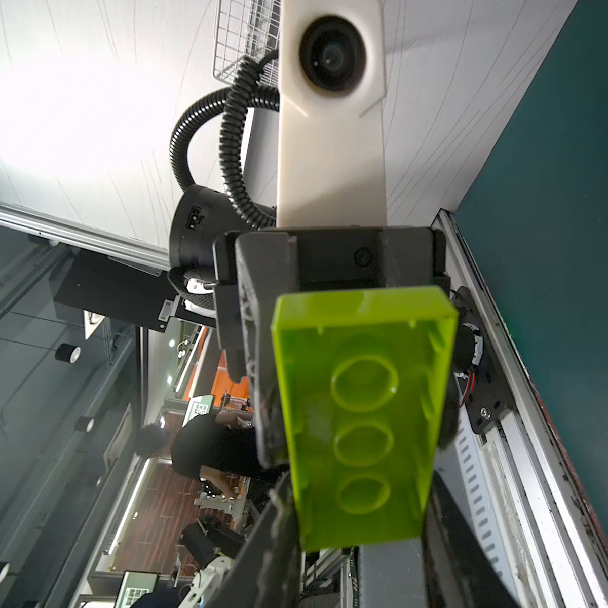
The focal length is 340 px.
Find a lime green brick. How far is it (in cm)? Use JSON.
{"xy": [363, 433], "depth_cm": 7.4}
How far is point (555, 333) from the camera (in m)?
0.349
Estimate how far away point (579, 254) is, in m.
0.346
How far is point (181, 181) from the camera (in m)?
0.179
